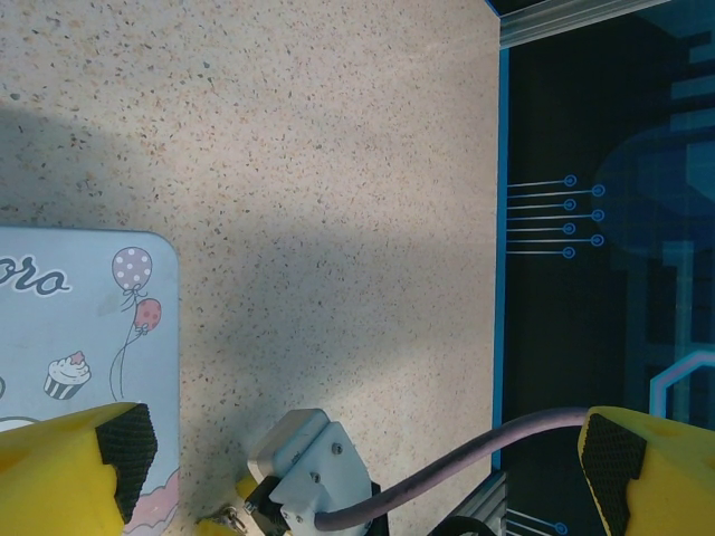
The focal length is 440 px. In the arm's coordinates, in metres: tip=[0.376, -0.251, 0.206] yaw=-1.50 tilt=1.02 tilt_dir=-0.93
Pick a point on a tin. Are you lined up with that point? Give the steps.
Tin: at (78, 324)
Going straight down, the gripper lands at: (113, 358)
Offset right in the image ≈ -0.012 m
Offset up in the image ≈ 0.015 m
Image right, in the arm's axes = (cos(yaw), sin(yaw)) = (cos(-1.50), sin(-1.50)) = (0.071, -0.997)
Image up, in the arm's axes = (-sin(yaw), cos(yaw)) = (0.997, 0.071)
Move = offset right × image right + offset up × image up = -0.012 × (0.071, -0.997) + 0.015 × (0.997, 0.071) = (0.014, 0.013) m
Goal = tip + move = (0.376, -0.251) + (0.014, 0.013) = (0.390, -0.238) m
Length of the move = √(0.014² + 0.013²) = 0.019 m
Lined up (within 0.02 m)? 0.019 < 0.02, so yes
